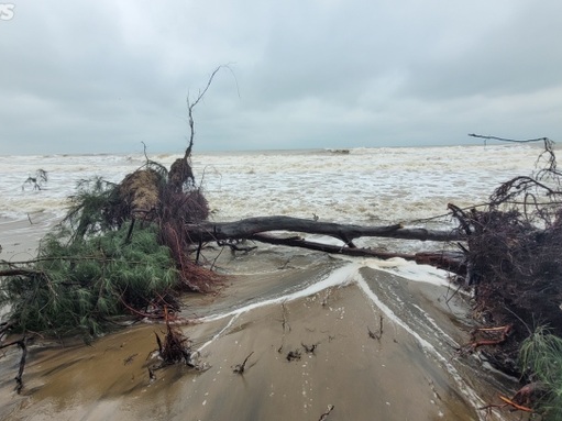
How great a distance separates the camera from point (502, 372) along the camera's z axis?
9.40 feet

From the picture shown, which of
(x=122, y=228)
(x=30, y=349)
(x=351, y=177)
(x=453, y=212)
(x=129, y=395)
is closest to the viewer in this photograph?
(x=129, y=395)

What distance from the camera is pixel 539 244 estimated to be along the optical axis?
10.3 ft

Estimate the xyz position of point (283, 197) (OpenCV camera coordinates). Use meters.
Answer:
(0.07, -0.41, 11.57)

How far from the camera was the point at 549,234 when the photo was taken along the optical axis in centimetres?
315

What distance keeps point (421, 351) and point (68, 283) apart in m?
3.26

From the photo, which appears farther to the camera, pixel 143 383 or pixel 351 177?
pixel 351 177

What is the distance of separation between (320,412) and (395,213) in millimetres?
7316

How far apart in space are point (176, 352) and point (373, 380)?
1.48 meters

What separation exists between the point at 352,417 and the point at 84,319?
2593 millimetres

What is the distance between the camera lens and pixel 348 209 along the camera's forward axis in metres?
9.63

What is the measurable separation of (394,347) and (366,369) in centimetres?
40

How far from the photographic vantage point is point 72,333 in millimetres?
3563

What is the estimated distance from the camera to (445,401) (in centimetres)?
247

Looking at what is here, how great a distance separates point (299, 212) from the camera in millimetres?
9482

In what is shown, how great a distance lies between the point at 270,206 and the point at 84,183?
4936mm

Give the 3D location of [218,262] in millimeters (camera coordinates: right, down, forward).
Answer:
(-1086, 896, 6379)

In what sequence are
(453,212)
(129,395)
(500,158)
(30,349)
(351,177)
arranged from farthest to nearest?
(500,158) → (351,177) → (453,212) → (30,349) → (129,395)

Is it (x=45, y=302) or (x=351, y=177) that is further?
(x=351, y=177)

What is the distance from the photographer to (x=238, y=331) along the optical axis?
329 cm

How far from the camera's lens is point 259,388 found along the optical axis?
2524mm

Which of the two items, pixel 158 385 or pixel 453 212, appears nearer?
pixel 158 385

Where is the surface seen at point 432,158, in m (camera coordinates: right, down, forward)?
(9.49, -3.23, 23.18)
